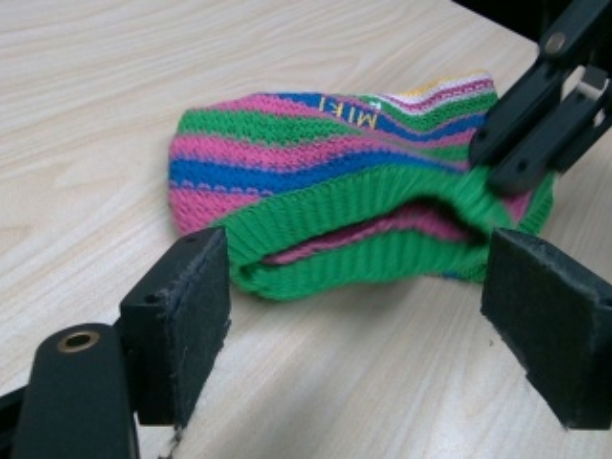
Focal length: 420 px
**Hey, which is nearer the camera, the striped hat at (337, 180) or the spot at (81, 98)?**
the striped hat at (337, 180)

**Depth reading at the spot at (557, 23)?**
about 136 mm

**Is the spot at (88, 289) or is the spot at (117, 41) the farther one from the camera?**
the spot at (117, 41)

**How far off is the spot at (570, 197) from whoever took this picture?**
about 248 mm

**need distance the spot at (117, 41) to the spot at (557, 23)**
about 234 mm

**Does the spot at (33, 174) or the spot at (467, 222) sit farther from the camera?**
the spot at (33, 174)

